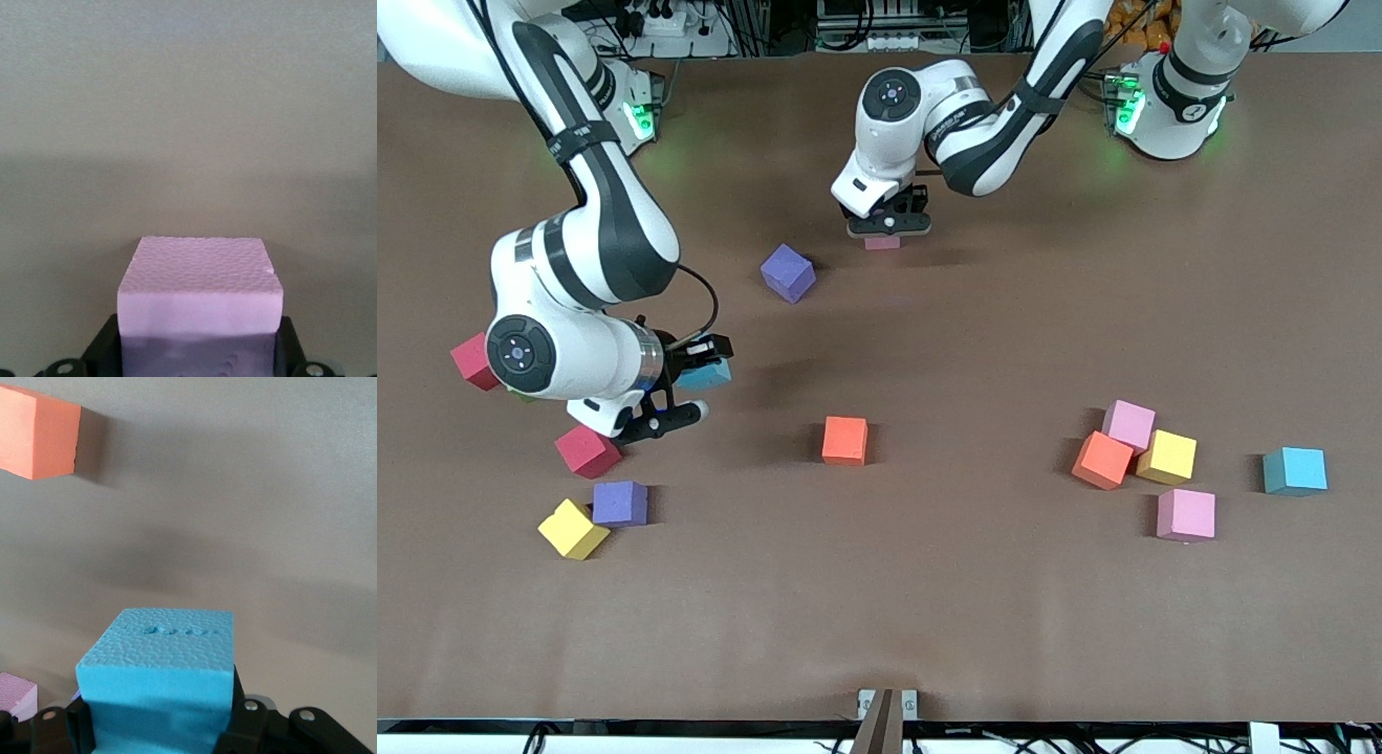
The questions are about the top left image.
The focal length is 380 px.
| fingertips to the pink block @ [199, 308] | 0.04 m |
